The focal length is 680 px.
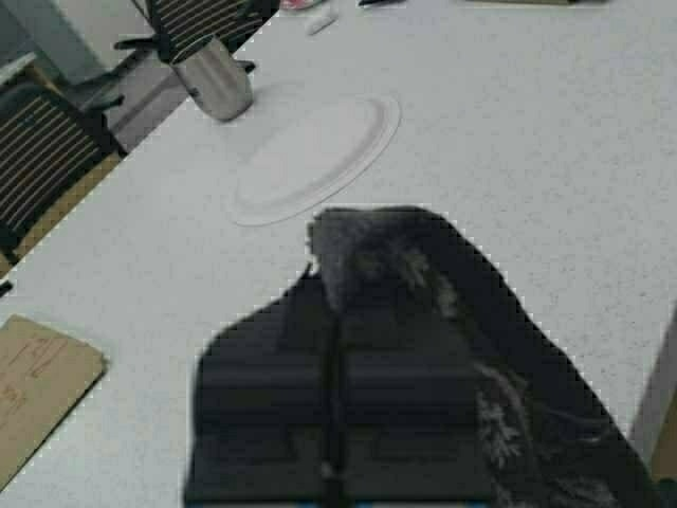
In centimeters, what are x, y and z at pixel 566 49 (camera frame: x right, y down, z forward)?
(16.7, -15.9, 55.9)

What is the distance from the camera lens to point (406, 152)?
22.40 inches

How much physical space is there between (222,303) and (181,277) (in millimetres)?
92

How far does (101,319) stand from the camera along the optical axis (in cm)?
63.7

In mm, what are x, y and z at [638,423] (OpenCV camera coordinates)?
(118, 79, 292)

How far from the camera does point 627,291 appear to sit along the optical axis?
340mm

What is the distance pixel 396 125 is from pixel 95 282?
0.356 metres

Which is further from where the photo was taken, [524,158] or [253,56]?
[253,56]

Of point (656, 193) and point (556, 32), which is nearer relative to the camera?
point (656, 193)

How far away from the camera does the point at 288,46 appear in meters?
1.006

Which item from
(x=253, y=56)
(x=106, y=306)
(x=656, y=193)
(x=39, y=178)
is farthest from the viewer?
(x=39, y=178)

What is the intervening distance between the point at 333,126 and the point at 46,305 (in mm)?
368

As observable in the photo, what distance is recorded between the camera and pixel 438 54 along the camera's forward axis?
68.8 centimetres

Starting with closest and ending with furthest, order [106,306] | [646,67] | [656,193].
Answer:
1. [656,193]
2. [646,67]
3. [106,306]

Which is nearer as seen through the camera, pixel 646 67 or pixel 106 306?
pixel 646 67

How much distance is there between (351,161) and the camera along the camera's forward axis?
0.607 meters

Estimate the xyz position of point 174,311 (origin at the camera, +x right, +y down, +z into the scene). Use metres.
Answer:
(-0.161, 0.060, 0.574)

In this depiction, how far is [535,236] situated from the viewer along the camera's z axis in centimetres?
40.7

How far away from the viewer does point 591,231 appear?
0.386m

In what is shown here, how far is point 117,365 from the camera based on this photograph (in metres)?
0.555

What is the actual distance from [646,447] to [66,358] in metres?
0.482

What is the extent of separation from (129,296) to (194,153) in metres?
0.272

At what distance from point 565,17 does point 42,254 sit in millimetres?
684
